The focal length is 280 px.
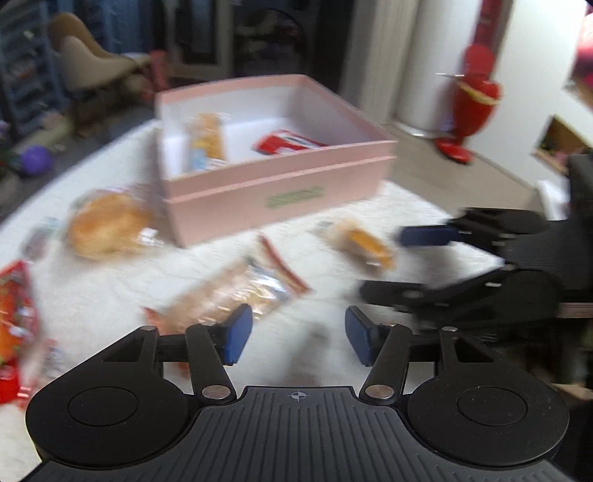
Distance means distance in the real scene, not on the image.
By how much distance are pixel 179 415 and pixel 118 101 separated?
2.215 meters

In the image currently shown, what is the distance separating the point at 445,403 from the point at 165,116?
1.160ft

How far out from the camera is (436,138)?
1.460 metres

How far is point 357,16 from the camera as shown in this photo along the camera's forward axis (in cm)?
61.9

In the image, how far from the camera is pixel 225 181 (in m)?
0.189

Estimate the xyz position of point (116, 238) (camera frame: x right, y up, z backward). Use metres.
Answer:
(-0.143, 0.005, -0.188)

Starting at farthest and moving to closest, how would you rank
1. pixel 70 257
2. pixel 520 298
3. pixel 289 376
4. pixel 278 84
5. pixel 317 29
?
1. pixel 317 29
2. pixel 278 84
3. pixel 70 257
4. pixel 289 376
5. pixel 520 298

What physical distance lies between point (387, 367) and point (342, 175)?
19.1 centimetres

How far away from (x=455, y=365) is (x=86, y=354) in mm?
218

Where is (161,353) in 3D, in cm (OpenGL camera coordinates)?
(-4.5, -3.6, -8.1)

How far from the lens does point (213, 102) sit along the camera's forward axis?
1.003 feet

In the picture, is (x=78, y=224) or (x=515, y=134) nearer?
(x=78, y=224)

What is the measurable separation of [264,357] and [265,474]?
13.4cm

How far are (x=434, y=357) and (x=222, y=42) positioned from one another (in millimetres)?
1975

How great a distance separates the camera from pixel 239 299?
182mm

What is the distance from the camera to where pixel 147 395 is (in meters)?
0.054

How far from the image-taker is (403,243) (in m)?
0.238

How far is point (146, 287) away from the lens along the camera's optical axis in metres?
0.189

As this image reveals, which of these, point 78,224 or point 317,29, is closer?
point 78,224

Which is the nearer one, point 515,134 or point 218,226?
point 218,226

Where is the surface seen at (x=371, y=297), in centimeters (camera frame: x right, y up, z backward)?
(5.0, -3.5, -18.0)

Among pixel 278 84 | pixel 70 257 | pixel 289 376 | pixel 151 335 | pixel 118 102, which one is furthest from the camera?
pixel 118 102

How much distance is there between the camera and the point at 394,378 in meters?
0.066
